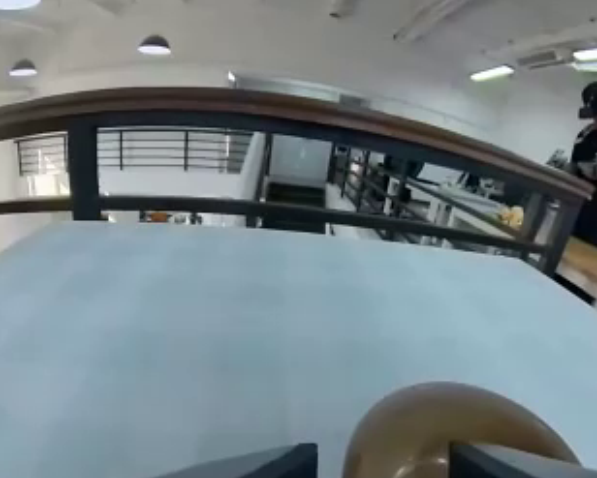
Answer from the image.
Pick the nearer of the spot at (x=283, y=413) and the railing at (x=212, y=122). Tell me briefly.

The spot at (x=283, y=413), I think.

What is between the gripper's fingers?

A smooth, rounded brown object is between the fingers, though it's unclear whether they are touching it.

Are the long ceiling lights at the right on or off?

They are on.

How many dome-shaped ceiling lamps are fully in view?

Two.

